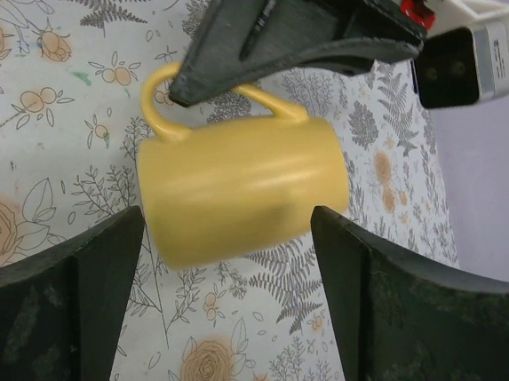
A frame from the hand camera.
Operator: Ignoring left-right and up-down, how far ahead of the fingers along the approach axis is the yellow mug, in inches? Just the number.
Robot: 0.7
